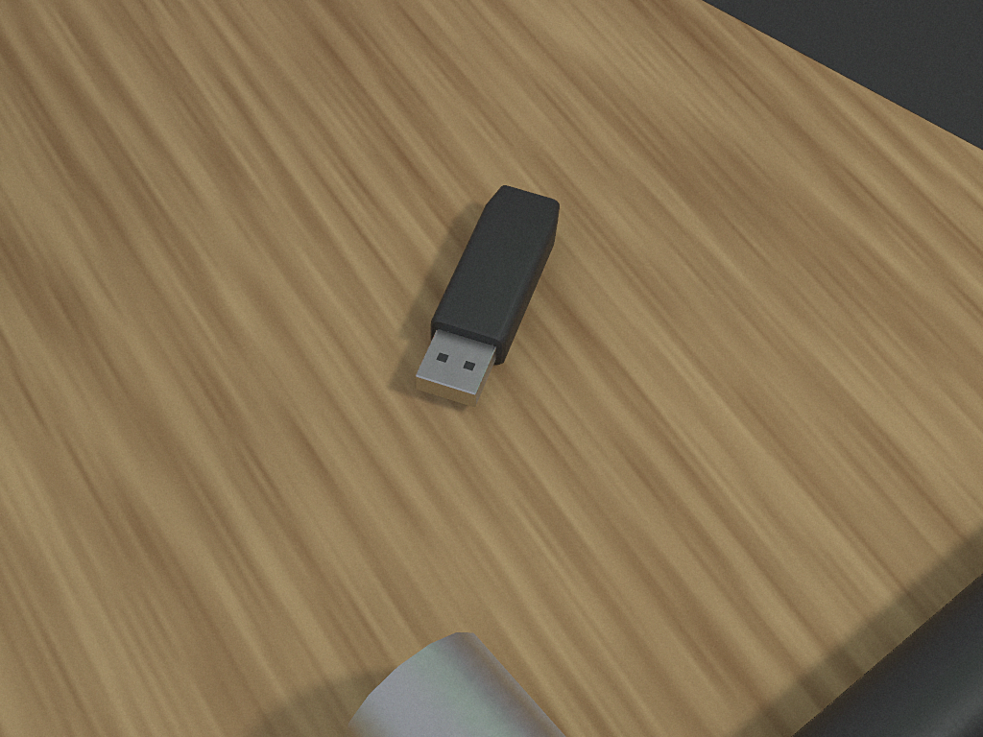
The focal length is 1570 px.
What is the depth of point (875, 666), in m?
0.247
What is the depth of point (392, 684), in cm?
23.3
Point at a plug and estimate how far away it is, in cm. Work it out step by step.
Position in the image: (488, 294)
Edges: (450, 279), (525, 311)
Size in the image = sqrt((525 - 450)^2 + (311 - 279)^2) = 82 px
Actual size: about 1.6 cm
Distance = focal length * actual size / size in the image = 1570 * 1.6 / 82 = 30.6 cm
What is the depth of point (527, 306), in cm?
30.7
